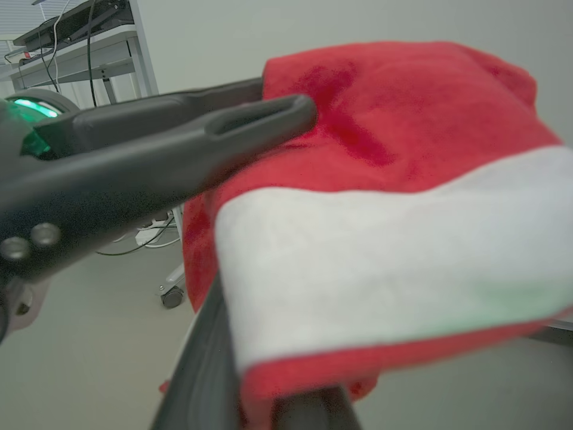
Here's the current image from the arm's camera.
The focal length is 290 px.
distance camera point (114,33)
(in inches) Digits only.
30.5
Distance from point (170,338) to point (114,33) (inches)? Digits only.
34.2
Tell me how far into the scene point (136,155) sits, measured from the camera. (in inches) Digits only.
2.6
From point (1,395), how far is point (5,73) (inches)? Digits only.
51.3
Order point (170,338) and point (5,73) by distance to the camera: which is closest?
point (170,338)
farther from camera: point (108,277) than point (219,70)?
Yes
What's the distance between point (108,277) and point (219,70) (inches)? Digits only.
32.9
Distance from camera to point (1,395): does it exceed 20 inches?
Yes
